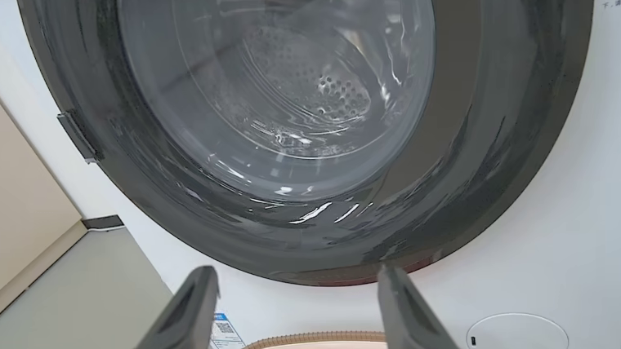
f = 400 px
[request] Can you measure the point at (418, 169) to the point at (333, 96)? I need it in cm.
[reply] about 11.9 centimetres
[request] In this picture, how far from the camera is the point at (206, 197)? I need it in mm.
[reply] about 495 millimetres
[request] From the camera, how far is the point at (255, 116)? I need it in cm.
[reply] about 47.4 centimetres
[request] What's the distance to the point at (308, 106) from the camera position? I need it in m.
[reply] about 0.454 metres
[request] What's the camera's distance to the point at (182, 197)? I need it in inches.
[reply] about 19.7 inches
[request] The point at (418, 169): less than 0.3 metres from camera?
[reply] nope
